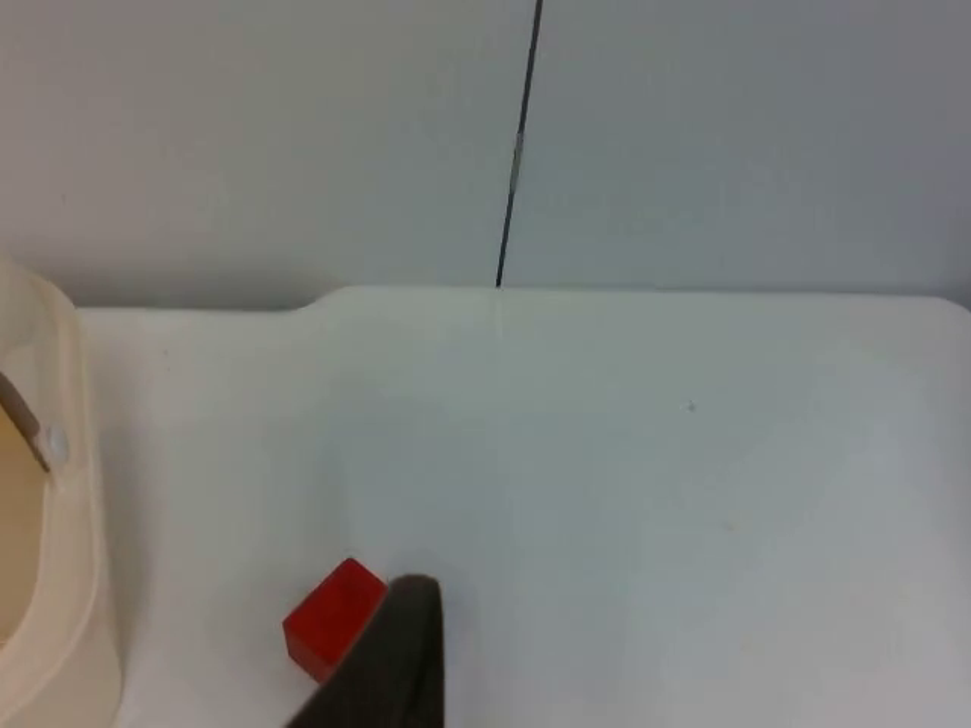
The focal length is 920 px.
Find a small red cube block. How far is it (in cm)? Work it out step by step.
Location: (325, 625)
Edge pixels: (295, 662), (367, 572)
Size in pixels = sqrt((367 - 295)^2 + (662 - 572)^2) = 115 px
Real size: about 6.0 cm
Distance = focal length * real size / size in pixels = 920 * 6.0 / 115 = 48.0 cm
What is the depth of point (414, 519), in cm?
56.4
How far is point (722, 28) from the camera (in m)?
0.534
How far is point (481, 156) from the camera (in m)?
0.596
